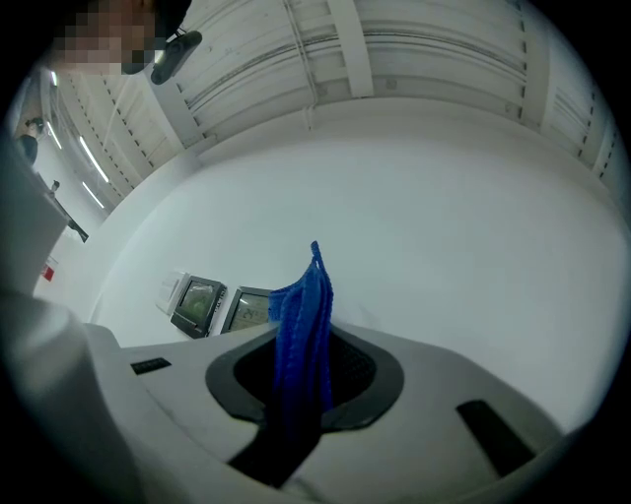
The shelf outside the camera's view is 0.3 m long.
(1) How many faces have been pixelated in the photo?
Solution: One face has been pixelated.
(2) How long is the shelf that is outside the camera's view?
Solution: The shelf is 0.3 m long.
(3) distance camera the surface at [229, 313]
Tell me briefly.
Solution: Its depth is about 6.2 inches.
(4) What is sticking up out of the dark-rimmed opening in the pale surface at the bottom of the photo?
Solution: A piece of blue fabric is sticking up out of the dark-rimmed opening.
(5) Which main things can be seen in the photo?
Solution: In view are a blue piece of fabric, a pale surface with a dark-rimmed opening, dark-framed screens, a white wall, and a ceiling with beams and strip lights.
